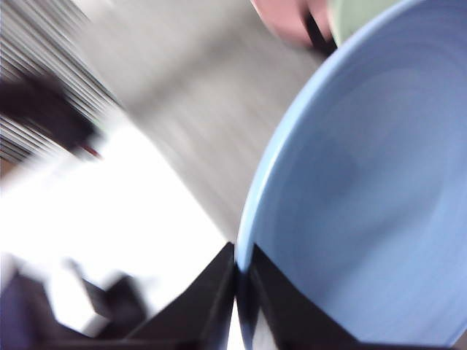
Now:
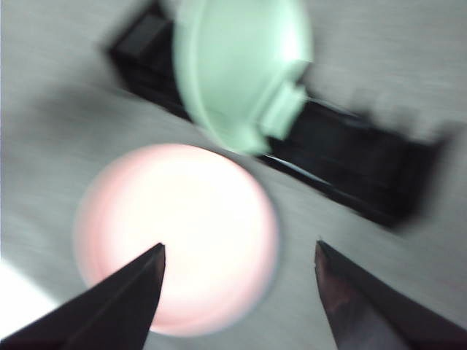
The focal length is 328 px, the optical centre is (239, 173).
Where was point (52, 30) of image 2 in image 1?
out of view
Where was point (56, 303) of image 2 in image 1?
[182, 181]
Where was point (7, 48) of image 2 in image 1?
out of view
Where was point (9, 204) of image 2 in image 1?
[163, 105]
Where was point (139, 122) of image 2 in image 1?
[274, 49]
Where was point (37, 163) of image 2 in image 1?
[188, 77]
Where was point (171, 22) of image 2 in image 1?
out of view
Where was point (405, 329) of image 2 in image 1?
on the gripper
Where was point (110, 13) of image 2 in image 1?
out of view
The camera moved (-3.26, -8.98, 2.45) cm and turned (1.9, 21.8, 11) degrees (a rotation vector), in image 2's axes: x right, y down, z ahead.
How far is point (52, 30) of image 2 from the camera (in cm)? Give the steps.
Same point in image 1: out of view, so can't triangulate
Depth by eye ≈ 52.9 cm
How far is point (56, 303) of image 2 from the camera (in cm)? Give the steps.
Same point in image 1: (182, 181)
Lens distortion: small
Corrected for the turn = (182, 181) rotated by (-1.9, -21.8, -11) degrees = (42, 220)
Parallax in y = 220 - 303 = -83 px
Pixels from centre = 220 - 173 = 47 px
Depth = (focal length * move down - pixels from centre * move ahead) / parallax = (328 * (-8.98) - 47 * 2.45) / (-83) = (-2945.44 - 115.15) / (-83) = -3060.59 / (-83) = 36.9 cm
